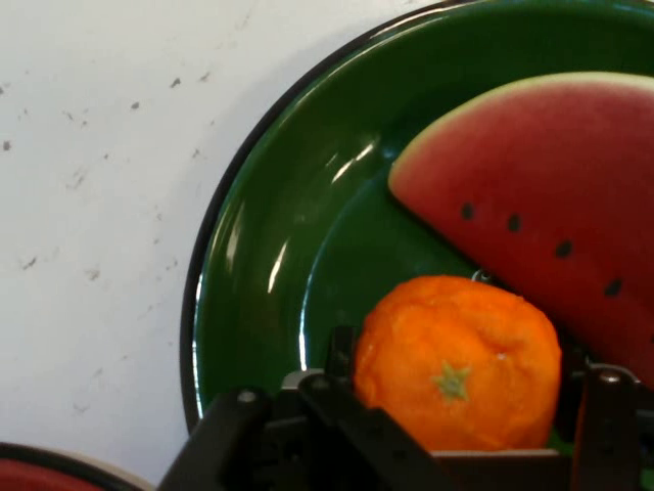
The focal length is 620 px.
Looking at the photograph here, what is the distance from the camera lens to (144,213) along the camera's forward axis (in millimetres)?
231

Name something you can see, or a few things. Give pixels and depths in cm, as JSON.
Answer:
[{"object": "orange", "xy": [459, 360], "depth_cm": 15.4}]

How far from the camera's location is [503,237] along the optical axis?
0.201 meters

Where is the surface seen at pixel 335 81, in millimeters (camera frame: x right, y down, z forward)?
(3, -55, 207)

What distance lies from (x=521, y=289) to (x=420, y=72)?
8.3 centimetres

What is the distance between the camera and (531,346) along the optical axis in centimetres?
15.5

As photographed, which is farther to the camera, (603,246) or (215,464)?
(603,246)

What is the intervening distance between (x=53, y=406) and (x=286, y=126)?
126 millimetres

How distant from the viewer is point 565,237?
0.626ft

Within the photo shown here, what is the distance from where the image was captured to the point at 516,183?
0.636 feet

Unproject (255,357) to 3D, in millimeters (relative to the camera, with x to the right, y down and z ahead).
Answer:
(-24, 38, 207)

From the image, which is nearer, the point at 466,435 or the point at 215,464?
the point at 215,464

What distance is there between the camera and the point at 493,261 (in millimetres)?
206

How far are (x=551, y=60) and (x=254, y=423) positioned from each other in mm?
163

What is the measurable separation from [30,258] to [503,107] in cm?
17.4

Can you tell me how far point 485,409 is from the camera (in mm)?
148

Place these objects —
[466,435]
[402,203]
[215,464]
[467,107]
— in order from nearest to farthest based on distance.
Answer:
1. [215,464]
2. [466,435]
3. [467,107]
4. [402,203]

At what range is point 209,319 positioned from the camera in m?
0.196
